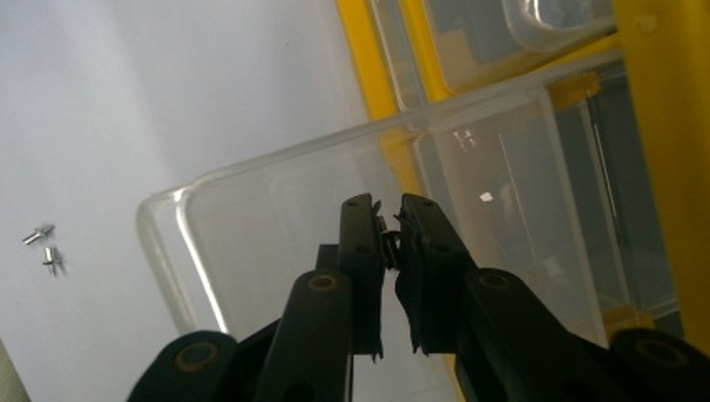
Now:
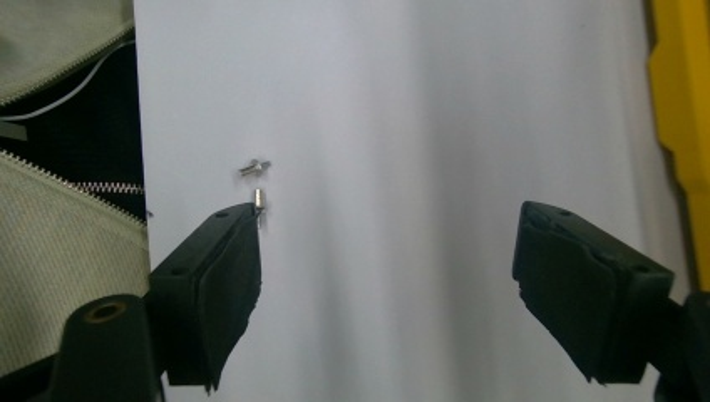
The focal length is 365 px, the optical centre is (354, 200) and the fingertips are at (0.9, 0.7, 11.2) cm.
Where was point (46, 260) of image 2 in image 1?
out of view
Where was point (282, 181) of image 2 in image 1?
[67, 236]
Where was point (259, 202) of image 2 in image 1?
[50, 256]
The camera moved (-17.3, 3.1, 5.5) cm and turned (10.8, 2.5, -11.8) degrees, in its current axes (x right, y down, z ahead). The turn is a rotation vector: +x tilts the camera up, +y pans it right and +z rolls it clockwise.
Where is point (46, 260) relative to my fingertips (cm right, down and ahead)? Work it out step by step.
Match in image 1: out of view, so can't triangulate
Depth ≈ 17.5 cm
Right of the camera = (x - centre x) * depth / focal length = (46 - 354) * 17.5 / 365 = -14.8 cm
Down from the camera = (y - centre y) * depth / focal length = (260 - 200) * 17.5 / 365 = 2.9 cm
Offset = (right, down, depth) - fingertips = (-14.8, 2.9, 17.5) - (0.9, 0.7, 11.2) = (-15.7, 2.2, 6.3) cm
Between the fingers? no
